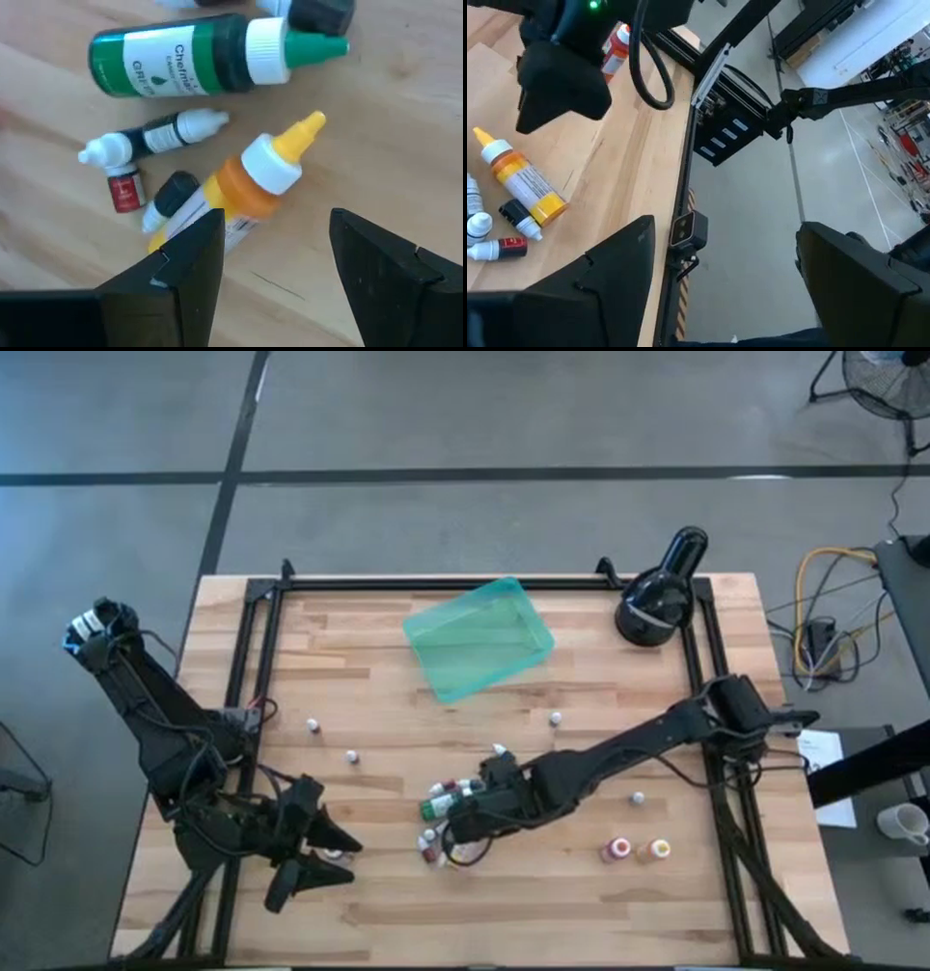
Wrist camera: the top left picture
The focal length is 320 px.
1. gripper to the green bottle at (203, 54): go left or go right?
left
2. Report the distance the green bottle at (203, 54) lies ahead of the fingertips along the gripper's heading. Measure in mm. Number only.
43
